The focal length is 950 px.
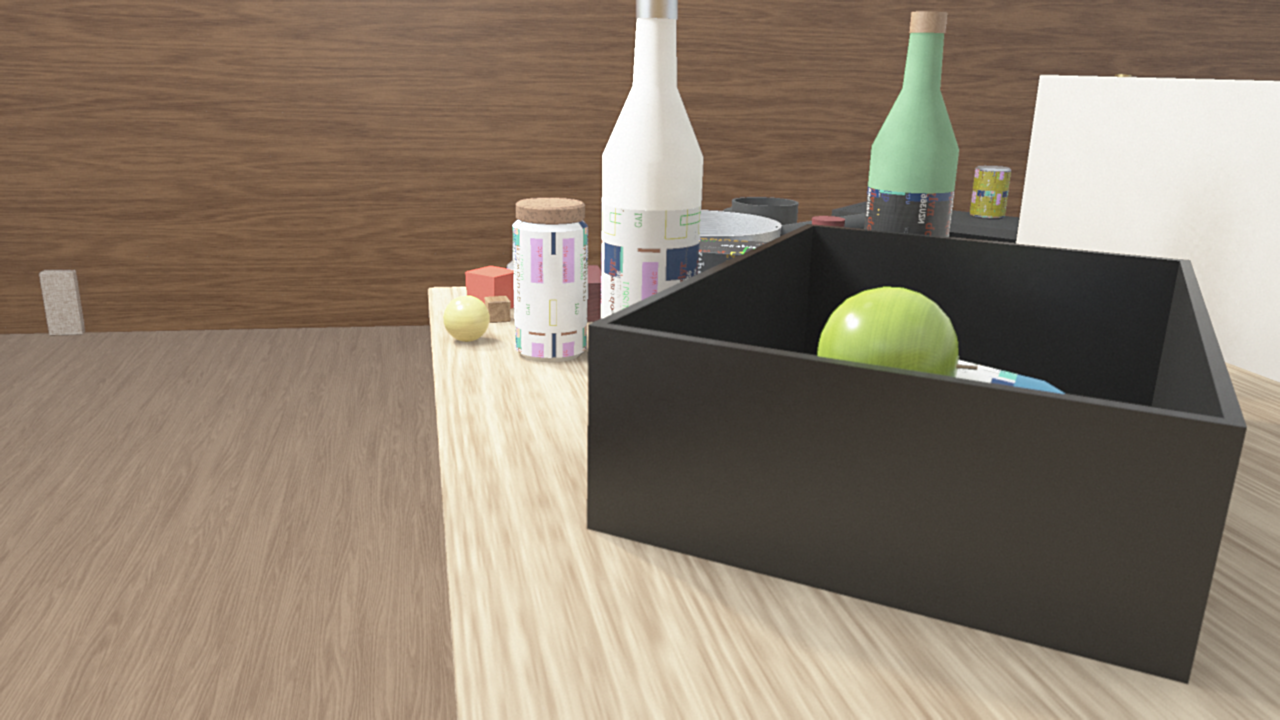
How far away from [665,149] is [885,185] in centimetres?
25.4

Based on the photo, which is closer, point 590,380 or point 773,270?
point 590,380

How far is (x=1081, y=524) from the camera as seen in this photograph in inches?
16.33

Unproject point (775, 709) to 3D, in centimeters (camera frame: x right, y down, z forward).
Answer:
(5.6, 14.4, 39.0)

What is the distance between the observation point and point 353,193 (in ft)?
11.70

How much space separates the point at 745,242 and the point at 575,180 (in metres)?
2.89

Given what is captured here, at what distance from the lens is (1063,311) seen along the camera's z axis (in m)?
0.76

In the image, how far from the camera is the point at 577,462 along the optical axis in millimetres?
627

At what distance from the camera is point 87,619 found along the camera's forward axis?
176.2 cm

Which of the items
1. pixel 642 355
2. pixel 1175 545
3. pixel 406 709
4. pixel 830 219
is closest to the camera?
pixel 1175 545

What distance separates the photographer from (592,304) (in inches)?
37.84

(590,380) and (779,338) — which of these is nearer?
(590,380)

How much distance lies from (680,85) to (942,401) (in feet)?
11.12

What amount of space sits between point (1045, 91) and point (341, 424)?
2123mm

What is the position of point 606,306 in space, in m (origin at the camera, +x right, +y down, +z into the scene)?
(-0.026, -0.042, 0.738)

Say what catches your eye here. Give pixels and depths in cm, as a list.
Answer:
- jar [550,279]: 80.6 cm
- block [490,283]: 98.3 cm

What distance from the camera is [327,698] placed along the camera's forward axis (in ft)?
5.12

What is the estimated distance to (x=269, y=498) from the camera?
2261mm
